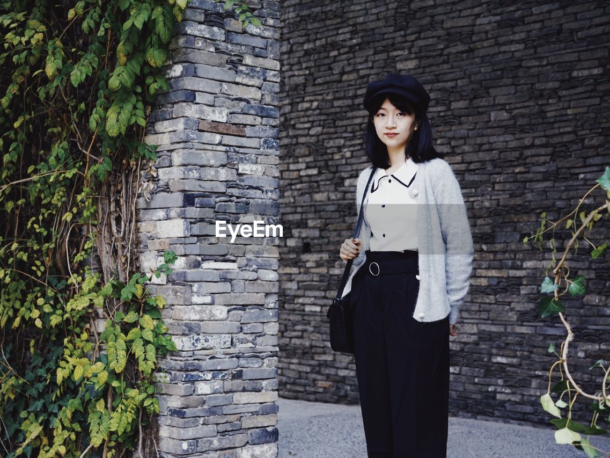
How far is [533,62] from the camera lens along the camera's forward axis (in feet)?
22.2

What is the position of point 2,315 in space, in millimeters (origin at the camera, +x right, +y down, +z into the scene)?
(-1654, 473, 4709)

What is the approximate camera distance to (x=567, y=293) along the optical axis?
650cm

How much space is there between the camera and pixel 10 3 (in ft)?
15.6

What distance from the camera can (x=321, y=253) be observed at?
8.06 metres

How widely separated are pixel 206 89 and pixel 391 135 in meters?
1.11

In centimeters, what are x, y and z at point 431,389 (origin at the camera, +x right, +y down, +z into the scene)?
(47, 60, 322)

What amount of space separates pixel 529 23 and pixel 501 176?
1220 millimetres

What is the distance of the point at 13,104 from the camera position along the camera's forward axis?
4.90m

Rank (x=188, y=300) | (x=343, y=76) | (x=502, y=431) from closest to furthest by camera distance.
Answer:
(x=188, y=300)
(x=502, y=431)
(x=343, y=76)

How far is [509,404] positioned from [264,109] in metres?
3.62

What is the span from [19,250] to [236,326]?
1465mm

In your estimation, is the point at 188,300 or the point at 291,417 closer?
the point at 188,300

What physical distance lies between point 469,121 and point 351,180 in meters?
1.32

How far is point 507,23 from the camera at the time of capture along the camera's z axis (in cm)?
692

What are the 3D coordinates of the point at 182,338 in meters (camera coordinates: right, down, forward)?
(-0.57, 0.51, 4.02)

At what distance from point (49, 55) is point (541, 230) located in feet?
8.84

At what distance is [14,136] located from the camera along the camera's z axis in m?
4.85

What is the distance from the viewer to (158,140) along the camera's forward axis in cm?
415

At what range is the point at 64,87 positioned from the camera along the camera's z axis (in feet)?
15.1

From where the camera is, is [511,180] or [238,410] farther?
[511,180]

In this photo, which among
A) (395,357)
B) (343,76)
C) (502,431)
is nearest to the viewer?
(395,357)
